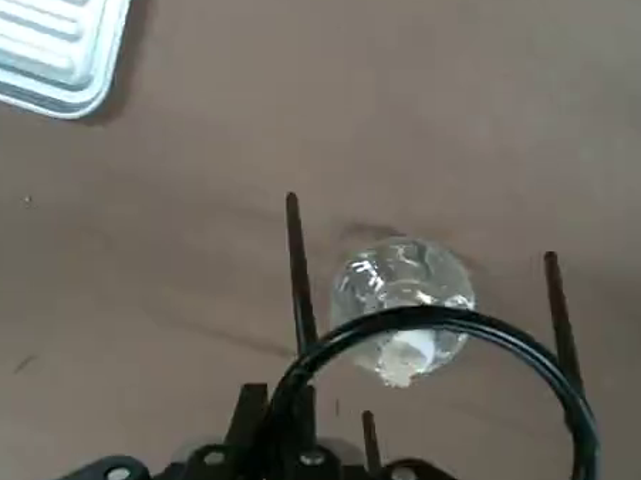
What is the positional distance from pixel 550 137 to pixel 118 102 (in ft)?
0.816

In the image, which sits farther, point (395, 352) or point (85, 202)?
point (85, 202)

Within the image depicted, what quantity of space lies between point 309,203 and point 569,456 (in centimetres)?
23.7

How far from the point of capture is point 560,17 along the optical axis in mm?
300

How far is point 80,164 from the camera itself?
12.76 inches

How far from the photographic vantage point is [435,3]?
0.300 meters

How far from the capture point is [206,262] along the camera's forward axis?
1.104ft

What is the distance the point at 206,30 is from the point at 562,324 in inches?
9.94

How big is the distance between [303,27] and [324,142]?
64mm

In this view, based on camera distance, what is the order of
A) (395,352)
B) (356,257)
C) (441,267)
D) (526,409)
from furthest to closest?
(526,409)
(356,257)
(441,267)
(395,352)

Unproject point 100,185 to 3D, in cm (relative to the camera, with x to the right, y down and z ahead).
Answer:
(-13.2, -3.3, 32.7)

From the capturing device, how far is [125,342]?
1.148 ft

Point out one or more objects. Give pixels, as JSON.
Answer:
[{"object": "fragile glass lamp", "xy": [400, 291]}]

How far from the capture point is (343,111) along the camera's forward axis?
314 mm

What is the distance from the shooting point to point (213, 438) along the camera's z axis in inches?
14.33

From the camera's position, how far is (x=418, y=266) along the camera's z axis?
11.96 inches

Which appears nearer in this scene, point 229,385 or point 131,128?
point 131,128

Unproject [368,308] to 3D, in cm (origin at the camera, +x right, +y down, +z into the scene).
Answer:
(2.5, 3.7, 29.4)
